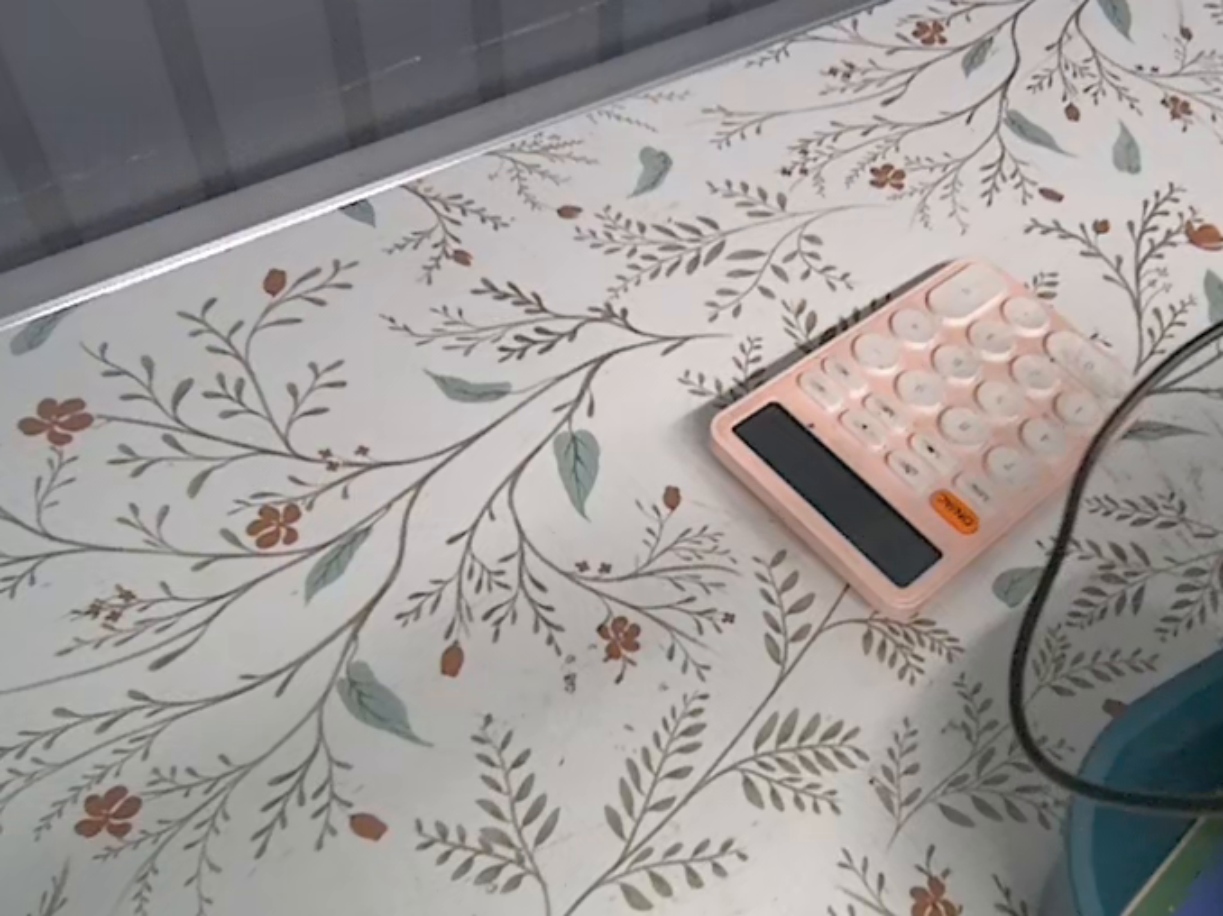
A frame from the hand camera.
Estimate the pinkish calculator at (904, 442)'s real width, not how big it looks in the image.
8.8 centimeters.
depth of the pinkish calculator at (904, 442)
38.5 centimeters.
